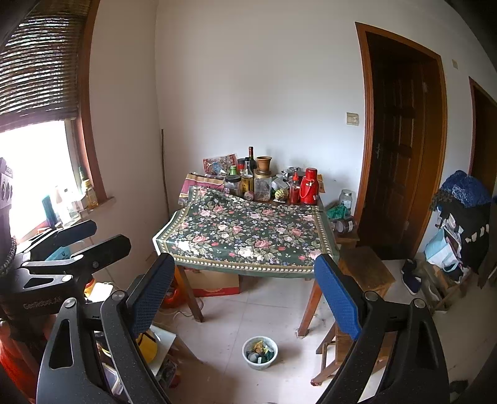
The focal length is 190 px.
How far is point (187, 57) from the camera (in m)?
1.045
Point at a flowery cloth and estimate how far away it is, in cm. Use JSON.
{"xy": [221, 232], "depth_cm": 81.3}
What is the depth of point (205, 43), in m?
0.979
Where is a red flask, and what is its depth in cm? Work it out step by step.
Pixel: (309, 187)
Opposite edges: (309, 167), (309, 204)
Apparent span = 204 - 167 = 37 px
Physical span ≈ 19.3 cm
Depth = focal length * physical span / apparent span = 190 * 19.3 / 37 = 99.1 cm
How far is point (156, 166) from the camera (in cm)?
136.7
